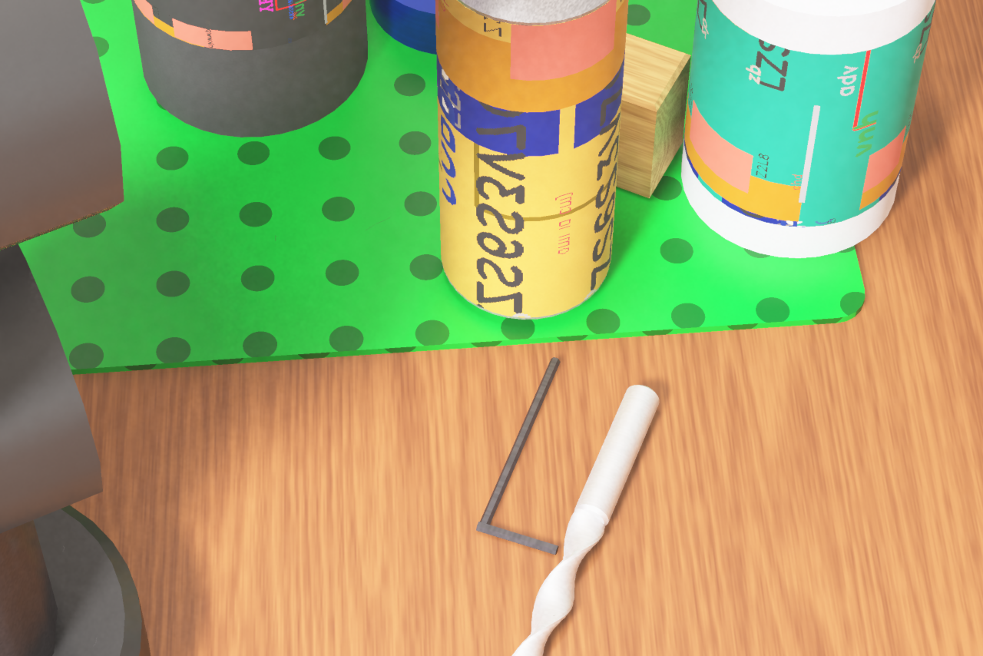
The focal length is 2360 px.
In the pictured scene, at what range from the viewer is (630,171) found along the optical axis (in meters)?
0.747

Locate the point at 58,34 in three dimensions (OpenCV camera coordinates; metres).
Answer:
(-0.063, -0.043, 0.342)

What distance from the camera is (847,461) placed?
0.695m

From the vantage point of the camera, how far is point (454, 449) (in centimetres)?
69.7

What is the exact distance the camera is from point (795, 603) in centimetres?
66.5

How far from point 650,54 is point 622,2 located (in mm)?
100

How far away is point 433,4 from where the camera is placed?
30.76 inches

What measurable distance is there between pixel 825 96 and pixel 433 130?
0.147m

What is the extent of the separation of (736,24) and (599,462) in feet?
0.433

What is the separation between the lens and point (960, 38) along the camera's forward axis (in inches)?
31.60

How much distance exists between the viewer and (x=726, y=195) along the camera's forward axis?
73.0 cm

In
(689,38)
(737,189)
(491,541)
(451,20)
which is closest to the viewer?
(451,20)

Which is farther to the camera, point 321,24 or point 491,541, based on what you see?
point 321,24

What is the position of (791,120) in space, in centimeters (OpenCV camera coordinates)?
(8.8, -6.1, 69.1)

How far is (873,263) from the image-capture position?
741mm

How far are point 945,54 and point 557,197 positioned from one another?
190 millimetres

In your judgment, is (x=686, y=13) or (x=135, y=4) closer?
(x=135, y=4)

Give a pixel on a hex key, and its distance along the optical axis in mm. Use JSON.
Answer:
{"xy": [510, 468], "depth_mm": 690}
